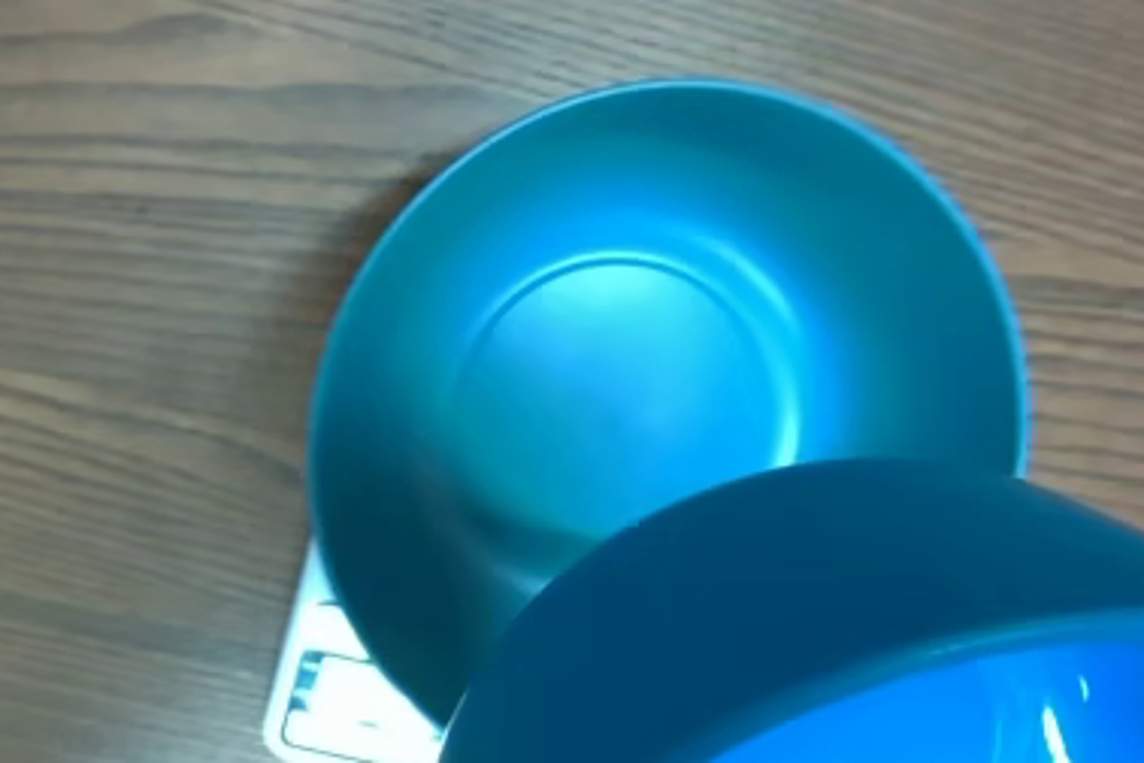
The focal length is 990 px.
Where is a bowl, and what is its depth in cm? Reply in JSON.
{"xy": [676, 304], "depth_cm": 28.0}
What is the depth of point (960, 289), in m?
0.23
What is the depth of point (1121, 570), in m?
0.07
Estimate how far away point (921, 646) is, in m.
0.06
